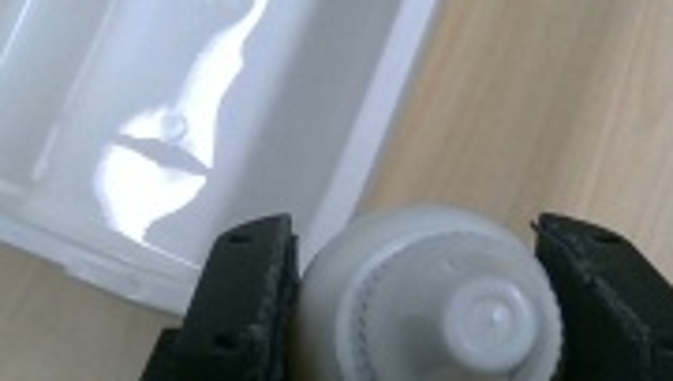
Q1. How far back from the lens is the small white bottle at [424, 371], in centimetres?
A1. 7.9 centimetres.

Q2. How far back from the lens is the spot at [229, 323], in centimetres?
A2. 8.0 centimetres.

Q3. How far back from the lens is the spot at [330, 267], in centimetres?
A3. 9.0 centimetres.

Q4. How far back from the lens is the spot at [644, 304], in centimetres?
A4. 8.1 centimetres.

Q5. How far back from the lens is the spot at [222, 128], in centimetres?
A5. 31.6 centimetres.

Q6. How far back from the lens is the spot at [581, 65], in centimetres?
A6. 31.3 centimetres.

